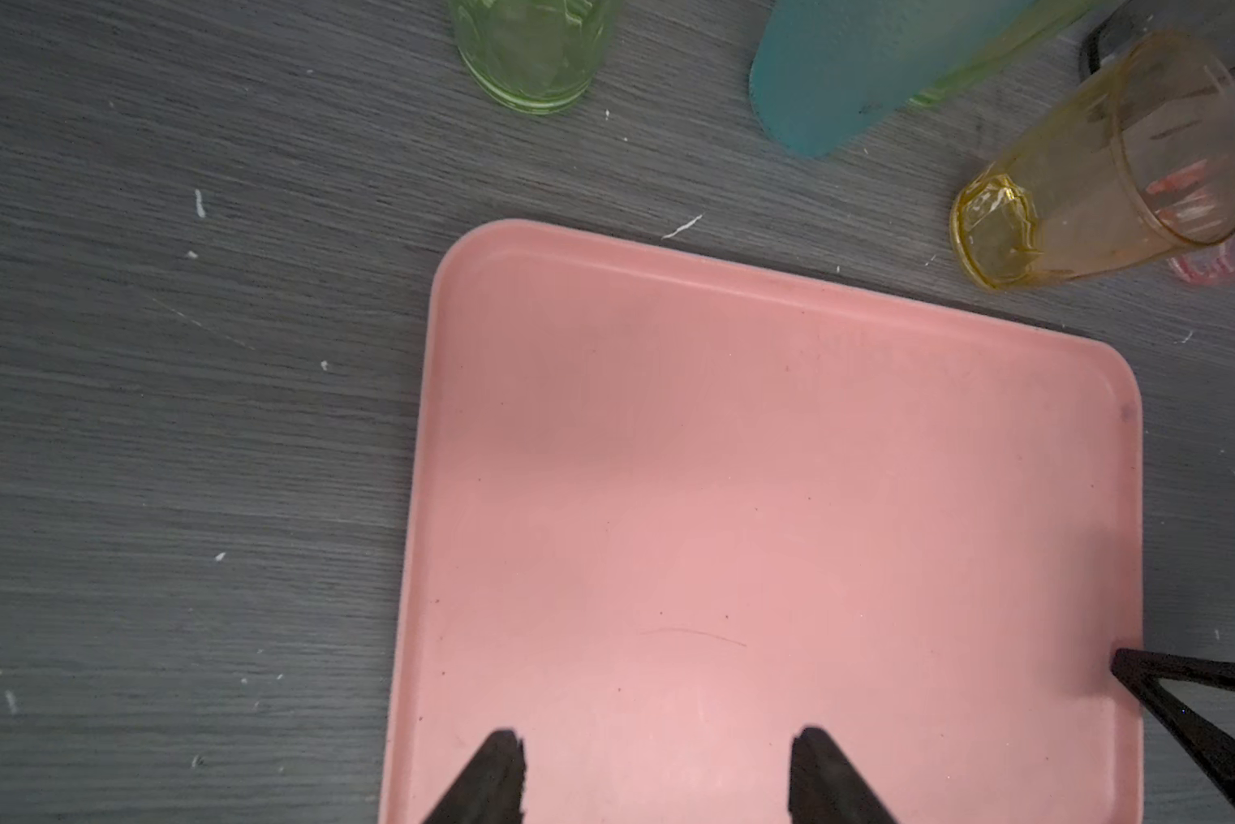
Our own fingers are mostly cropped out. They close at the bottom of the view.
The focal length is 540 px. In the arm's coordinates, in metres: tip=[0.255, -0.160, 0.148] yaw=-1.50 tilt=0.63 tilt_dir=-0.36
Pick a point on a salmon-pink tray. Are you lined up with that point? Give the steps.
Salmon-pink tray: pixel (776, 502)
Where the gripper would land, going straight down: (550, 618)
Error right in the picture ≈ 0.104 m
Error up in the picture ≈ 0.045 m
Picture right, in the arm's axes = (cos(yaw), sin(yaw)) = (cos(-1.50), sin(-1.50)) = (0.071, -0.997)
Picture up, in the arm's axes = (-sin(yaw), cos(yaw)) = (0.997, 0.071)
Move = error right × picture right + error up × picture up = 0.104 × (0.071, -0.997) + 0.045 × (0.997, 0.071) = (0.052, -0.100) m
New position = tip + move = (0.255, -0.160) + (0.052, -0.100) = (0.307, -0.260) m
Distance to move = √(0.052² + (-0.100)²) = 0.113 m
Lined up (within 0.02 m)? 0.113 ≥ 0.02, so no
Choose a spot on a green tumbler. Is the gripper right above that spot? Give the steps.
Green tumbler: pixel (544, 65)
Where the gripper would land, going straight down: (550, 618)
Error right in the picture ≈ -0.009 m
Error up in the picture ≈ 0.210 m
Picture right, in the arm's axes = (cos(yaw), sin(yaw)) = (cos(-1.50), sin(-1.50)) = (0.071, -0.997)
Picture up, in the arm's axes = (-sin(yaw), cos(yaw)) = (0.997, 0.071)
Move = error right × picture right + error up × picture up = -0.009 × (0.071, -0.997) + 0.210 × (0.997, 0.071) = (0.209, 0.024) m
New position = tip + move = (0.255, -0.160) + (0.209, 0.024) = (0.464, -0.136) m
Distance to move = √(0.209² + 0.024²) = 0.210 m
Lined up (within 0.02 m)? 0.210 ≥ 0.02, so no
